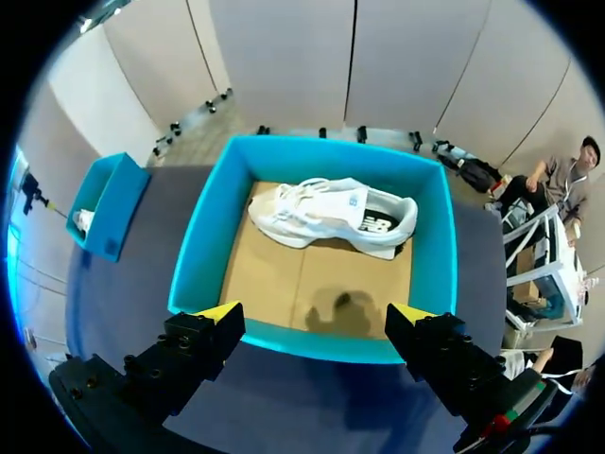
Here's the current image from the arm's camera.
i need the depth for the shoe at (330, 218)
about 27.1 cm

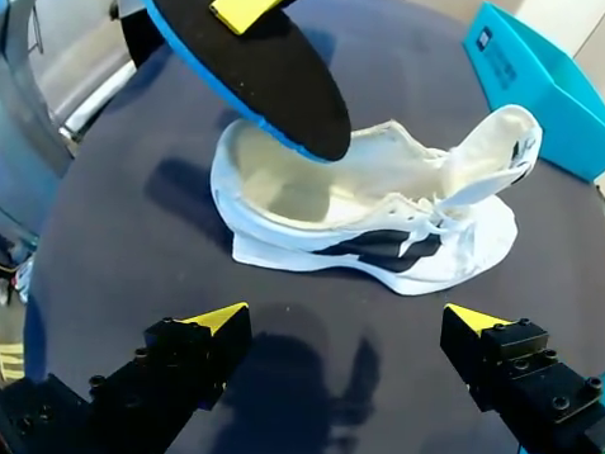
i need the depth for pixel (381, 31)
about 42.9 cm

